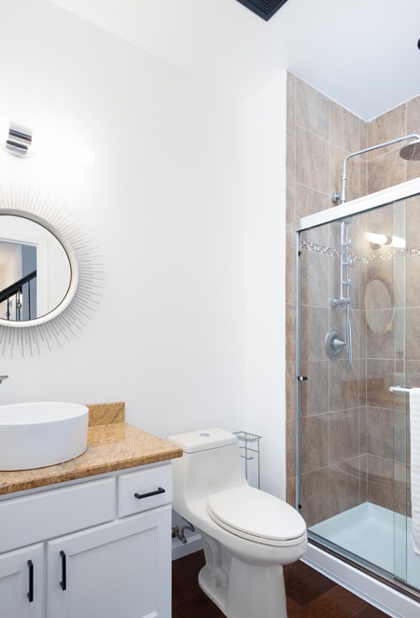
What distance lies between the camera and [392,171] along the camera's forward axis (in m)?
2.59

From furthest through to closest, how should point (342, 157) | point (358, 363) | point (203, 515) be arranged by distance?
point (342, 157) > point (358, 363) > point (203, 515)

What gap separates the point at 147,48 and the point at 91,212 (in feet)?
3.19

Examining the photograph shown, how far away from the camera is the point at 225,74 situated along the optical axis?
7.29ft

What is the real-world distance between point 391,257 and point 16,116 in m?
1.83

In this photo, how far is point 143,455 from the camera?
4.33ft

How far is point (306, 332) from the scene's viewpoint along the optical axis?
7.22 feet

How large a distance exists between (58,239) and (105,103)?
2.47ft

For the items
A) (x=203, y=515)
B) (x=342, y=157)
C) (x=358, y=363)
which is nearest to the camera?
(x=203, y=515)

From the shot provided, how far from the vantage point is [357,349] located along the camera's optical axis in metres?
2.06

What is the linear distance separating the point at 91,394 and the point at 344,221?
5.14 feet

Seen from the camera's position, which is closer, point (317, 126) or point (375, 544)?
point (375, 544)

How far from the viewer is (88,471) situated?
119cm

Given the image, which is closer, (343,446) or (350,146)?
(343,446)

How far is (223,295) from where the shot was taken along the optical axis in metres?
2.30

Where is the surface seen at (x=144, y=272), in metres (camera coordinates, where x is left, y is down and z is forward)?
(0.34, -0.19, 1.96)

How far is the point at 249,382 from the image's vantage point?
2.36 m

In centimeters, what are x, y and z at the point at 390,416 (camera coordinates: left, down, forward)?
(-88, 52, 189)

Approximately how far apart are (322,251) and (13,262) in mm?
1576

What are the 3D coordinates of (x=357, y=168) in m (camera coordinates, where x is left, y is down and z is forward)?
(-1.02, -0.97, 2.66)

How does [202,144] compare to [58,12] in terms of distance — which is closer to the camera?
[58,12]

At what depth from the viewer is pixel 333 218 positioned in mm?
2080

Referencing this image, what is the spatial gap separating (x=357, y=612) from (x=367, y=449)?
2.33 feet
